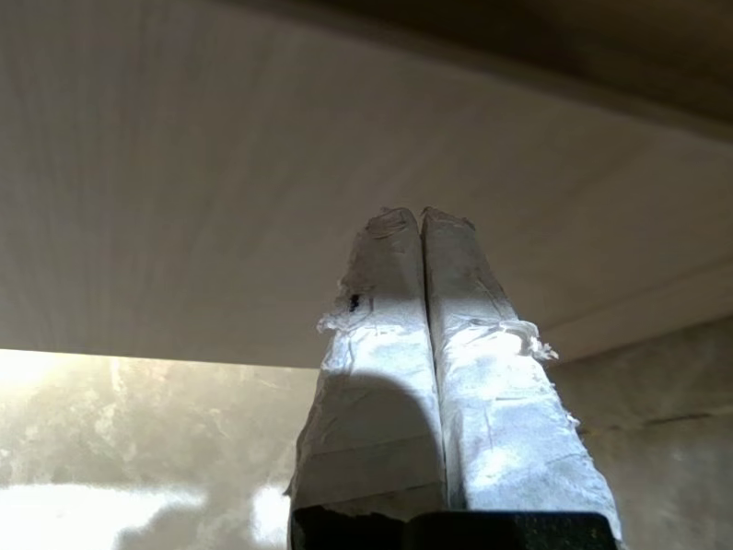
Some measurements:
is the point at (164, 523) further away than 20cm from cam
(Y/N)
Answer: Y.
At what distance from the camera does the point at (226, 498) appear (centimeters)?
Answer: 49.4
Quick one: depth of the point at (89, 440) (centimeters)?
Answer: 46.8
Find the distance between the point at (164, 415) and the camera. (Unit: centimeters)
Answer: 49.6
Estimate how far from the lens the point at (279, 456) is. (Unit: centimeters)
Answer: 52.4
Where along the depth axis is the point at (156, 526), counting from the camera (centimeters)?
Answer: 46.6
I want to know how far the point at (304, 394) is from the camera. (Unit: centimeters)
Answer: 55.5
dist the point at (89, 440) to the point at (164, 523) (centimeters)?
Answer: 8.8
